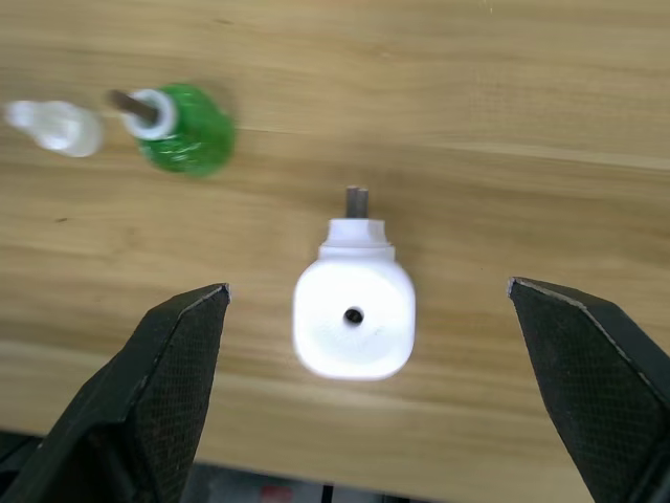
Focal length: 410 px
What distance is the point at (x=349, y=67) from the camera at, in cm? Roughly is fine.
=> It's 19cm away.
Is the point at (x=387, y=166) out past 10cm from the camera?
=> yes
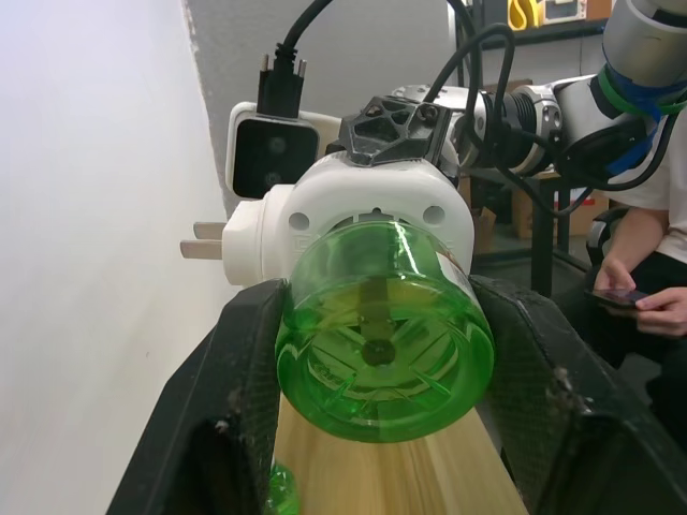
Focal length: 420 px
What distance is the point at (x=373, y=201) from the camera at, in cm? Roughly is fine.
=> It's 11cm away.
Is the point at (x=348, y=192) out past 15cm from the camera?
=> no
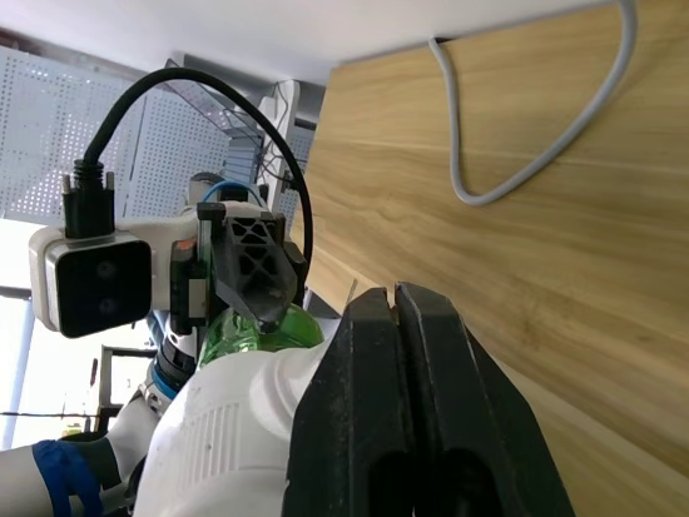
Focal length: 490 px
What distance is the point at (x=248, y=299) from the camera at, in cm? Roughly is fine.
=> It's 19cm away.
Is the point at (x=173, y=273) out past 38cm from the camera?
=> no
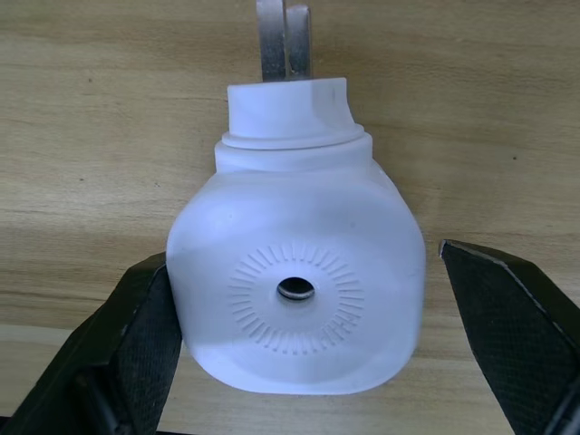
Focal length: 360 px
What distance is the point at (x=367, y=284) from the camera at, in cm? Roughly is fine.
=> It's 8cm away.
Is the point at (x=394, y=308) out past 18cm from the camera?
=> no
